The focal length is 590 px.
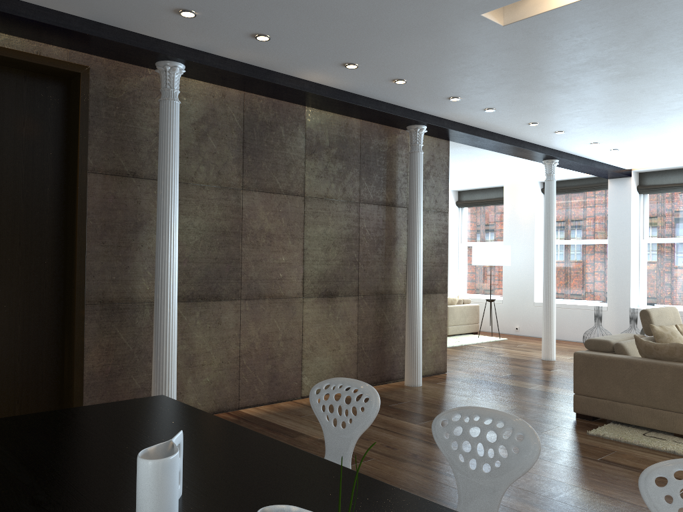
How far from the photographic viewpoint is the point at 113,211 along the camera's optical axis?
4612 mm

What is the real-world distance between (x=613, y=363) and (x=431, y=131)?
325 centimetres

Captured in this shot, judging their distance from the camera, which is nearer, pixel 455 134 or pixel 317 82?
pixel 317 82

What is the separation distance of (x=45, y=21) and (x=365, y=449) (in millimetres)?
3644

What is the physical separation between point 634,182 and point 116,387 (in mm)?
8985

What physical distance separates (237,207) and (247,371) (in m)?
1.50

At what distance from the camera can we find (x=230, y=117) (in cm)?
531

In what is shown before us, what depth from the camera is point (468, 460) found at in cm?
203

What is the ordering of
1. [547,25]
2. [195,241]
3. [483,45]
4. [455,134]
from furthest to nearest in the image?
1. [455,134]
2. [195,241]
3. [483,45]
4. [547,25]

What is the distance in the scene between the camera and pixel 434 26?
13.4ft

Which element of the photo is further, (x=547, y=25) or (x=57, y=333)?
(x=57, y=333)

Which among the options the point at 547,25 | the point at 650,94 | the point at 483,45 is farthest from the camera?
the point at 650,94

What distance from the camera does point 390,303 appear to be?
669cm

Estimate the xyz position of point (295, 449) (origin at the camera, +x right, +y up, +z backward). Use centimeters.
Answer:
(-15, -63, -192)

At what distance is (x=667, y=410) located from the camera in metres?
4.69

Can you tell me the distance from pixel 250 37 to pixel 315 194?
194cm

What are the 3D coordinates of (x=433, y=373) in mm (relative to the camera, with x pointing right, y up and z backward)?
(1115, -1424, -7194)

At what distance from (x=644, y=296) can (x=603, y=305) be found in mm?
724

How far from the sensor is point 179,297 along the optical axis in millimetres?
4985

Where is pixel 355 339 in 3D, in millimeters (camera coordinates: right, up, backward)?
(146, -889, -6331)

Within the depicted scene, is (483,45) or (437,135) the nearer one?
(483,45)

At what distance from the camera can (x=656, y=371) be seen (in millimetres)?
4749

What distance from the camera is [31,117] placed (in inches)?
175
